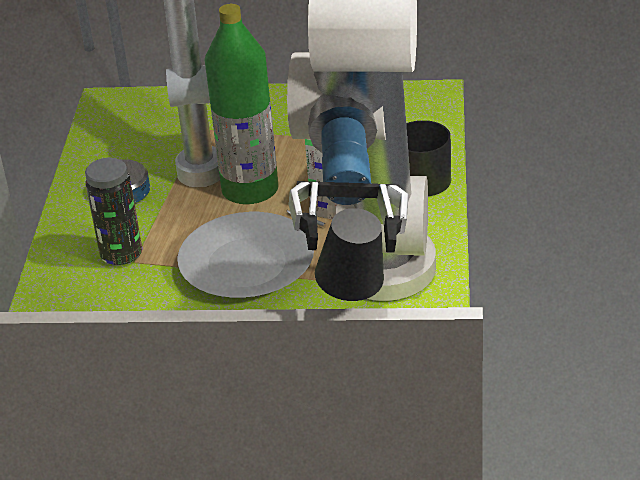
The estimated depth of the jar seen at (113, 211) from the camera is 6.9 feet.
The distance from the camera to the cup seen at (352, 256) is 5.4 feet.
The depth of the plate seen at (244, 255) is 7.1 feet.
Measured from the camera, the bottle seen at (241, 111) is 7.1 feet away.
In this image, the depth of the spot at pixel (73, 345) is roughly 5.8 feet.
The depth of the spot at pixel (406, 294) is 6.8 feet.
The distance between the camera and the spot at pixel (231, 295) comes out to 6.8 feet.
